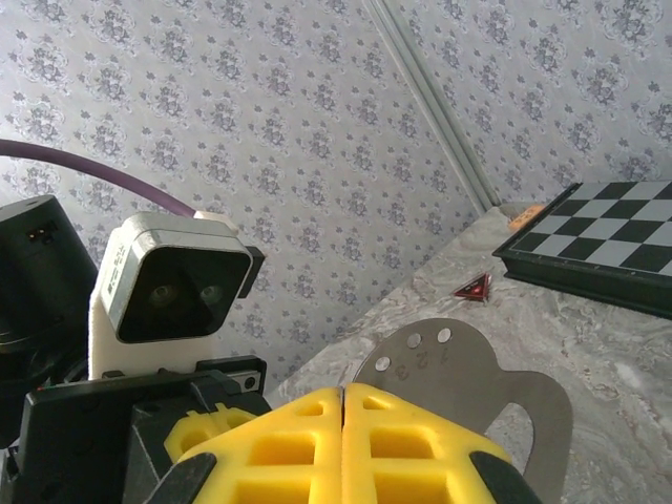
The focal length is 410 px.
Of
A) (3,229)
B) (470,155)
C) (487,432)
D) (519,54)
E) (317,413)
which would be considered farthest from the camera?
(470,155)

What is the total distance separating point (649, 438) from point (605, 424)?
31mm

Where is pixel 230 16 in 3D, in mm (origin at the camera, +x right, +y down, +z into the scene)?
(-179, -396, 681)

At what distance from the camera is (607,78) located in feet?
1.700

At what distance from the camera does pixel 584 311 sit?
454 mm

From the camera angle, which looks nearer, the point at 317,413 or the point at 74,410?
the point at 317,413

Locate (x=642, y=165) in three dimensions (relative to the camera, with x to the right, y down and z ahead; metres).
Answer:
(0.413, -0.118, 0.550)

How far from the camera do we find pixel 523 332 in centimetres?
48.1

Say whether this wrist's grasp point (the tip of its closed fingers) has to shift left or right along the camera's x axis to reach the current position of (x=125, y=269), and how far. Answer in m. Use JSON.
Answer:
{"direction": "left", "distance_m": 0.072}

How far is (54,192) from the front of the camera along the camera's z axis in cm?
61.5

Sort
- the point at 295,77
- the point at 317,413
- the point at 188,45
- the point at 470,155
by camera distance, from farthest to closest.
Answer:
the point at 470,155, the point at 295,77, the point at 188,45, the point at 317,413

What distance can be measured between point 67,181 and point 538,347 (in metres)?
0.689

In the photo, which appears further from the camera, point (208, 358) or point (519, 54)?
point (519, 54)

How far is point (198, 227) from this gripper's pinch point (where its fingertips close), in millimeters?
89

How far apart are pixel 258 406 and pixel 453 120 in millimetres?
764

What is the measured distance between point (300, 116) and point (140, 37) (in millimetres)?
280

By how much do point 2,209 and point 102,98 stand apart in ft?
1.776

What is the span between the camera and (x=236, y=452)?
6.5cm

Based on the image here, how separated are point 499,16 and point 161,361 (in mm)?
650

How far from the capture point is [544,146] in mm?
669

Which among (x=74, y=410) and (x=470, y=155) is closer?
(x=74, y=410)

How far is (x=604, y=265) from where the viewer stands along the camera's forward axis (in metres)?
0.435

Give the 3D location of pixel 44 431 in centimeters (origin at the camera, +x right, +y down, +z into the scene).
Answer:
(-9.2, 5.6, 12.8)

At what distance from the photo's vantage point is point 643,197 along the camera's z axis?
494mm

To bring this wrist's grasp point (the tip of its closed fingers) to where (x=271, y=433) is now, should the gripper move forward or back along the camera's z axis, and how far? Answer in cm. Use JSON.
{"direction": "back", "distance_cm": 2.2}

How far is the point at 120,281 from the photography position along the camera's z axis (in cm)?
13.9

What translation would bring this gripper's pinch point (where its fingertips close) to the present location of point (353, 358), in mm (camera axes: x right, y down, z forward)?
(24, 132, 555)
